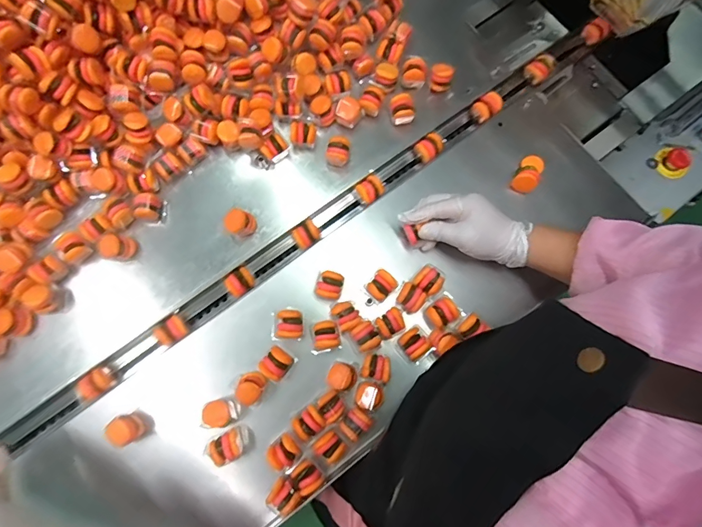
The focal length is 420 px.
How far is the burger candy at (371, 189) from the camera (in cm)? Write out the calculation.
Opposite edges: (358, 197), (381, 181)
Physical span ≈ 3.8 cm
Span in pixels = sqrt((381 - 358)^2 + (197 - 181)^2) = 28 px
Depth = focal length * physical span / span in pixels = 420 * 3.8 / 28 = 57.0 cm
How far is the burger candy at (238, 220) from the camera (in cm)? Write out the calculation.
Opposite edges: (223, 222), (256, 222)
Physical span ≈ 4.2 cm
Span in pixels = 256 - 223 = 33 px
Depth = focal length * physical span / span in pixels = 420 * 4.2 / 33 = 53.5 cm
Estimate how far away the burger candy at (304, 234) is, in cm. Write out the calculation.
Opposite edges: (295, 243), (318, 227)
Physical span ≈ 3.6 cm
Span in pixels = sqrt((318 - 295)^2 + (243 - 227)^2) = 28 px
Depth = focal length * physical span / span in pixels = 420 * 3.6 / 28 = 54.0 cm
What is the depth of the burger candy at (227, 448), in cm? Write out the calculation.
Opposite edges: (209, 457), (250, 431)
Physical span ≈ 5.5 cm
Span in pixels = sqrt((250 - 209)^2 + (457 - 431)^2) = 49 px
Depth = focal length * physical span / span in pixels = 420 * 5.5 / 49 = 47.1 cm
